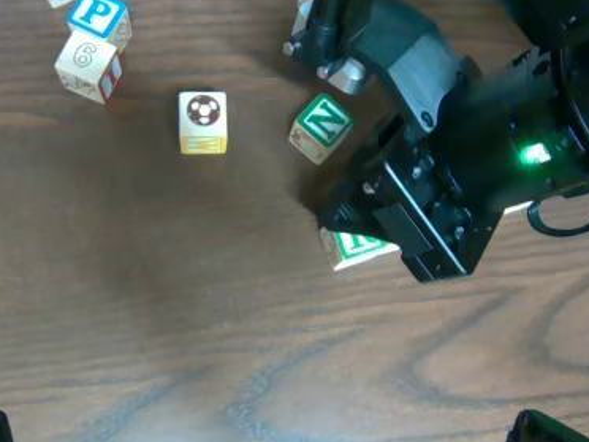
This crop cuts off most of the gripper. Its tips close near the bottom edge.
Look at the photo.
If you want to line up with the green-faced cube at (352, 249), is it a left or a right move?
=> right
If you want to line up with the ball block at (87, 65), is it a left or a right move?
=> left
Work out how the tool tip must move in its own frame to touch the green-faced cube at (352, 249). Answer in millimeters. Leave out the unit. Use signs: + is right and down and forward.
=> (60, 64, 221)
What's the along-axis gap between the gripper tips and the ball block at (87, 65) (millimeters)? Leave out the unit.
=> 273
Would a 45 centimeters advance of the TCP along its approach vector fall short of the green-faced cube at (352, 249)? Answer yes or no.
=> No
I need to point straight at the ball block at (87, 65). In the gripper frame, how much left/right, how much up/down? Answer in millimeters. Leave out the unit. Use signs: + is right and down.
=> (-106, -39)
